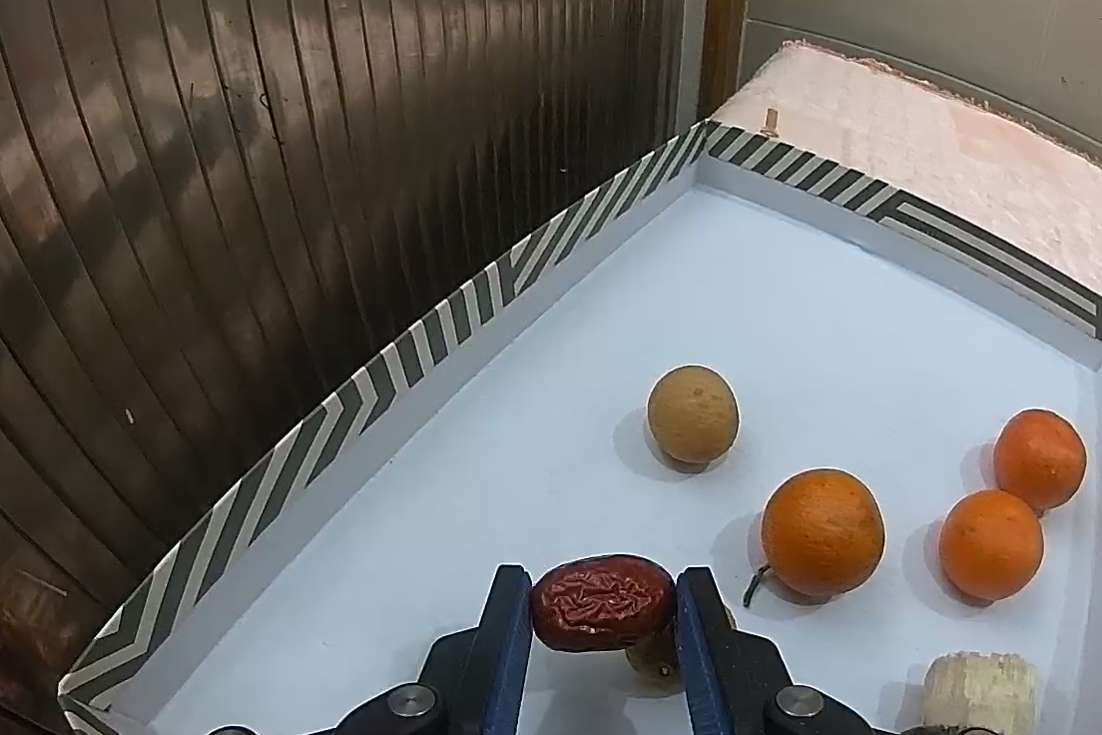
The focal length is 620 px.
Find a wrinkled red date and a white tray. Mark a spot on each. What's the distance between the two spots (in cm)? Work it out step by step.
Wrinkled red date: at (601, 601), depth ≈ 11.2 cm
White tray: at (369, 399), depth ≈ 15.7 cm
Offset in the image plane ≈ 7.4 cm
Depth offset = 15.7 − 11.2 = 4.5 cm
Straight-line distance = √(offset in the image plane² + depth offset²) = √(7.4² + 4.5²) = 8.7 cm
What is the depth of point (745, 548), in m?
0.162
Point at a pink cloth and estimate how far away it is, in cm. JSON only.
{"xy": [1058, 190], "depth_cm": 35.1}
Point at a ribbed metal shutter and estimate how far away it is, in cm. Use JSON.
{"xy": [210, 140], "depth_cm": 19.4}
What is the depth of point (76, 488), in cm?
18.4
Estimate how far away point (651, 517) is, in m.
0.167
